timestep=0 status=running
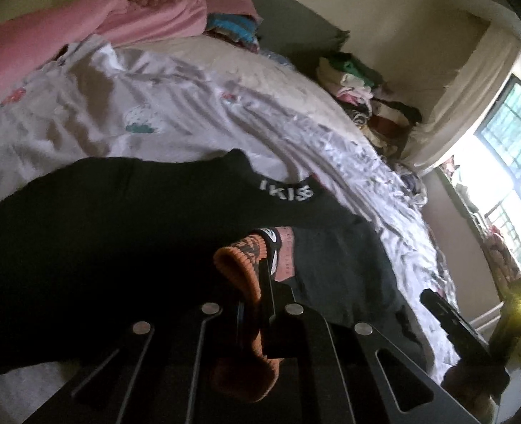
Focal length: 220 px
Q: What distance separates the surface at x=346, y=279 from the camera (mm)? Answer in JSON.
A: {"answer_mm": 242}
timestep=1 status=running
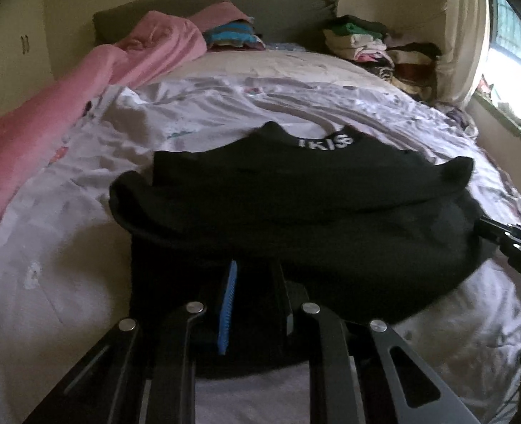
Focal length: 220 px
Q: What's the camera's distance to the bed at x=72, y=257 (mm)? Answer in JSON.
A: {"answer_mm": 150}
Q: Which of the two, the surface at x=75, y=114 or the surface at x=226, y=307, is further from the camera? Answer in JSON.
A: {"answer": "surface at x=75, y=114"}
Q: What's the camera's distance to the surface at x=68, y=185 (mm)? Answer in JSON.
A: {"answer_mm": 204}
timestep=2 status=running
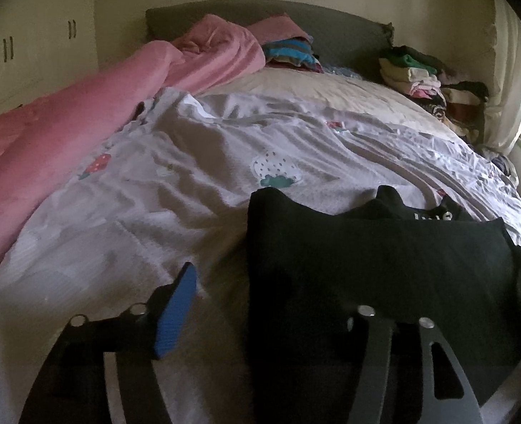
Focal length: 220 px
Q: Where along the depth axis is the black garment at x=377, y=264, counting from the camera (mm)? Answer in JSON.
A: {"answer_mm": 145}
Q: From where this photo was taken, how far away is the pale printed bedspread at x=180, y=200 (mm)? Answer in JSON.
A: {"answer_mm": 208}
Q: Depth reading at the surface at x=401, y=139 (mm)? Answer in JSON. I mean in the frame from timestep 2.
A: {"answer_mm": 412}
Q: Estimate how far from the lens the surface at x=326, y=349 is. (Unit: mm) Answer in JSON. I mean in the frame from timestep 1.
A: {"answer_mm": 56}
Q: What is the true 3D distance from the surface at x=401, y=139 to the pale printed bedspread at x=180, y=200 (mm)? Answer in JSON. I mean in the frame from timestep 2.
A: {"answer_mm": 479}
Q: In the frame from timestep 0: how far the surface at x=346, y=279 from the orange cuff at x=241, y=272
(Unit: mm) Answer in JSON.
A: {"answer_mm": 187}
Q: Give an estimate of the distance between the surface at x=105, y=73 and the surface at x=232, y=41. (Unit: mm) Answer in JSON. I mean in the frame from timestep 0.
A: {"answer_mm": 1256}
